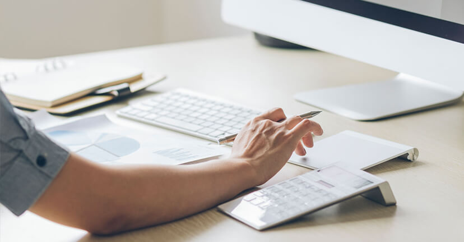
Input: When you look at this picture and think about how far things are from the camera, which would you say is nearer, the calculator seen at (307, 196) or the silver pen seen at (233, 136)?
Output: the calculator
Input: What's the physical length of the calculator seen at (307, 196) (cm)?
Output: approx. 17.1 cm
